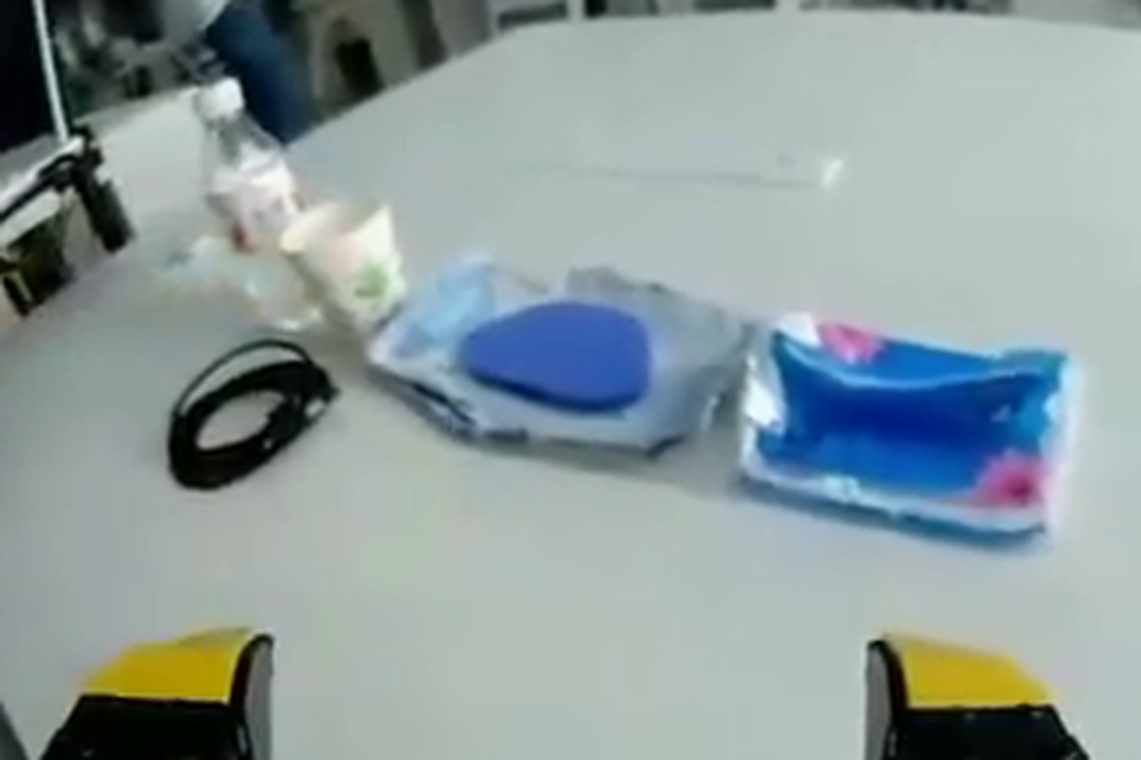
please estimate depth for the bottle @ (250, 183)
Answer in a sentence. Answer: The range from the camera to the bottle @ (250, 183) is 18 inches.
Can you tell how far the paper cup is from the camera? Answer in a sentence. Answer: In this image, the depth of the paper cup is roughly 16 inches.
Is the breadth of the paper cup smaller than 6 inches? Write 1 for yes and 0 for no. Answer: 1
